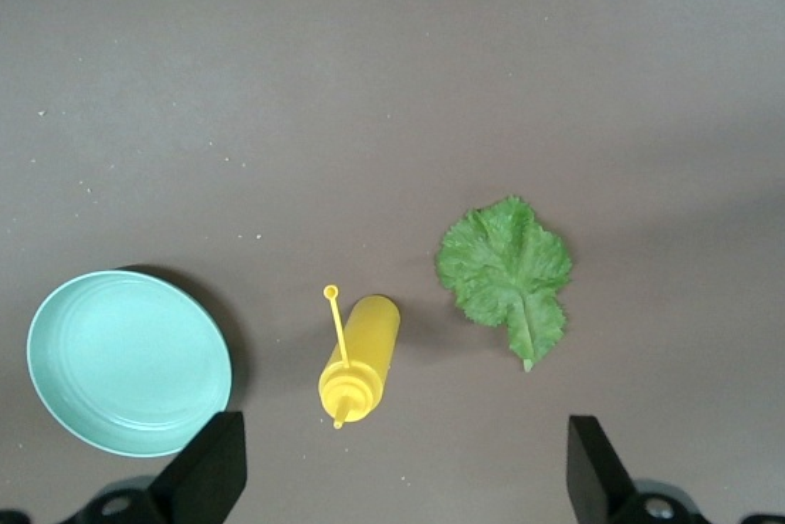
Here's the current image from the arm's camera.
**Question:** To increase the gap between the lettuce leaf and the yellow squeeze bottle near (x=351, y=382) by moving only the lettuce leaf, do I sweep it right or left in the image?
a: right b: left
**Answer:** a

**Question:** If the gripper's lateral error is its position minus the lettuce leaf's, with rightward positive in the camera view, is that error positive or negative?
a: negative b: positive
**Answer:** a

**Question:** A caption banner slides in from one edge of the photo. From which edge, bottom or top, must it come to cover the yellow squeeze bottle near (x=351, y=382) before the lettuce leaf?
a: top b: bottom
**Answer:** b

